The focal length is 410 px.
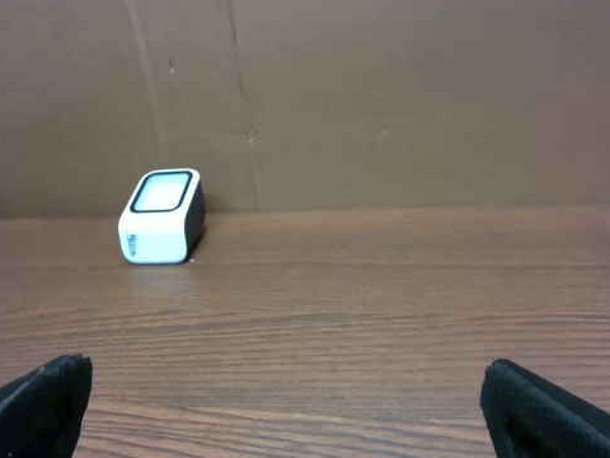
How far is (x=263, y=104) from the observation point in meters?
0.581

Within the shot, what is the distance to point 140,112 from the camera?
1.996 ft

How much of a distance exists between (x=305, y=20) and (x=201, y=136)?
8.65 inches

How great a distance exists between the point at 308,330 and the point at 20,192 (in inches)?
24.25

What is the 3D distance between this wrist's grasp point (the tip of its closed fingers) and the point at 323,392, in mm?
243

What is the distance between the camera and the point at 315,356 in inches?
13.99

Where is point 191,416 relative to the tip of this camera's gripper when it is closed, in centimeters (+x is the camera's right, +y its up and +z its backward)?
(-8.2, -10.7, -21.3)

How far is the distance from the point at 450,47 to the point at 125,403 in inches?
20.77

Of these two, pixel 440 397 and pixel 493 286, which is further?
pixel 493 286

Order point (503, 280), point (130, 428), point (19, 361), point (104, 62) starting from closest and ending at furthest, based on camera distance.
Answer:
point (130, 428), point (19, 361), point (503, 280), point (104, 62)

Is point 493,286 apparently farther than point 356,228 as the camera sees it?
No

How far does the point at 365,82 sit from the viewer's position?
550 mm

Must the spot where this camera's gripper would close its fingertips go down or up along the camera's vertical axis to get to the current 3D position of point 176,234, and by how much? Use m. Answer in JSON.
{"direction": "up", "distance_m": 0.027}

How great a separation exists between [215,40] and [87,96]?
225mm

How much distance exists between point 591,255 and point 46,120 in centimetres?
77.5

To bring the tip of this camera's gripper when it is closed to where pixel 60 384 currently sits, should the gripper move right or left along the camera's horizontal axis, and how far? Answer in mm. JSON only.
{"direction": "left", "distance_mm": 46}

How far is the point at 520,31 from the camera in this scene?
1.647 ft

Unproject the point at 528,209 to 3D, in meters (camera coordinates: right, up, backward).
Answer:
(0.307, 0.027, -0.580)

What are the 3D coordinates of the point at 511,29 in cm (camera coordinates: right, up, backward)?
(24.8, 24.0, -50.2)

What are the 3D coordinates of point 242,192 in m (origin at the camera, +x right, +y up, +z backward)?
(-0.099, 0.057, -0.643)

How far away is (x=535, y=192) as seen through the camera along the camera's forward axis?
1.910 ft

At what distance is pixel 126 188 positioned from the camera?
668mm

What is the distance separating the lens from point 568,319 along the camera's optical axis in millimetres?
373

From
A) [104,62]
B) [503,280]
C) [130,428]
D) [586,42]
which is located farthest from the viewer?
[104,62]

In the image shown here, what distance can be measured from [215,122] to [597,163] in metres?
0.524

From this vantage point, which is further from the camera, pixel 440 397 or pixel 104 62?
pixel 104 62

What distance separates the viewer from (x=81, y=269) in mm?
527
